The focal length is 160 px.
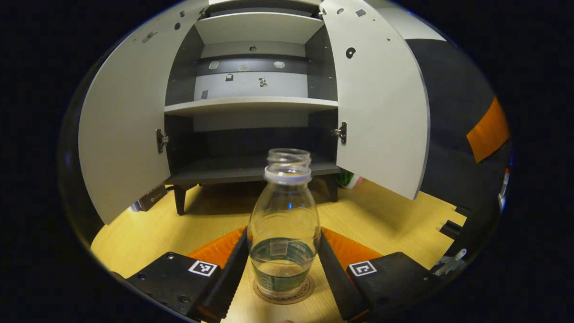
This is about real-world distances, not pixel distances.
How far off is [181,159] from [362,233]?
22.34 inches

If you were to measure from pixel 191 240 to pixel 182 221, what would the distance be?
0.10 meters

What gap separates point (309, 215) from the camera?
112mm

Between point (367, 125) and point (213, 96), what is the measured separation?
0.59m

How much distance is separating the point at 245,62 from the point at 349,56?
1.530 feet

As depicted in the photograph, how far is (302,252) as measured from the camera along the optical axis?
0.335 ft

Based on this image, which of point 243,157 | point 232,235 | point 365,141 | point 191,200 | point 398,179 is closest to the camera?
point 232,235

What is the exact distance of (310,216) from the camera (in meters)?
0.11

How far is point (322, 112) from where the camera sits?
500 millimetres

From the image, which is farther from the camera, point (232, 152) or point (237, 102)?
point (232, 152)

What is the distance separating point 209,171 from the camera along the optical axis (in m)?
0.39

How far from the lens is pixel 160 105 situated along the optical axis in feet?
0.80

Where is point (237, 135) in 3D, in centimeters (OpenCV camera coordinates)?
(-19.8, -11.9, 58.4)

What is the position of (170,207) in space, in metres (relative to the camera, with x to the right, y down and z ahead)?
(-0.389, 0.173, 0.380)

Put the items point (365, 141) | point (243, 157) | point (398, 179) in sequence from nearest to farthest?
point (398, 179) < point (365, 141) < point (243, 157)

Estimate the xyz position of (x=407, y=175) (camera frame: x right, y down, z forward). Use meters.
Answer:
(0.212, 0.026, 0.205)

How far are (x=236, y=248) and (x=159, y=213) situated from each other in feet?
1.48

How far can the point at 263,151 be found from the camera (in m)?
0.63

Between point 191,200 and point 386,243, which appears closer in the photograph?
point 386,243

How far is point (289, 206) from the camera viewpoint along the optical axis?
0.11 metres

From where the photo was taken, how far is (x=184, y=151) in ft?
1.39

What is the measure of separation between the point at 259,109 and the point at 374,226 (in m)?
0.52
